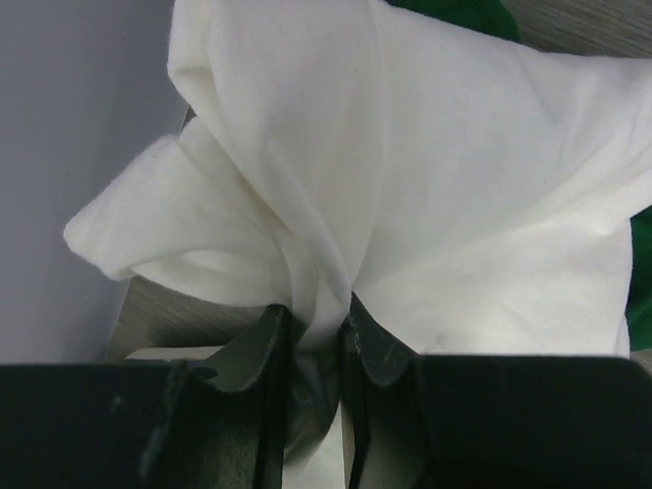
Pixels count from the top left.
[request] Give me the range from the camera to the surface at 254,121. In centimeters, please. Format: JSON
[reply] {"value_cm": 10.7}
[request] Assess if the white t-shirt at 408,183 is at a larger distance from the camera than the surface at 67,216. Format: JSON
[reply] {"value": false}
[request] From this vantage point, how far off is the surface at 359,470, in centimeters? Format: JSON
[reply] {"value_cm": 7.5}
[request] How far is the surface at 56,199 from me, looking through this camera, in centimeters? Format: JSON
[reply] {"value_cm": 23.2}
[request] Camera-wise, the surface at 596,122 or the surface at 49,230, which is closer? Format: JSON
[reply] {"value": "surface at 596,122"}
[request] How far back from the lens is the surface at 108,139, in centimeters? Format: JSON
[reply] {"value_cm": 24.3}
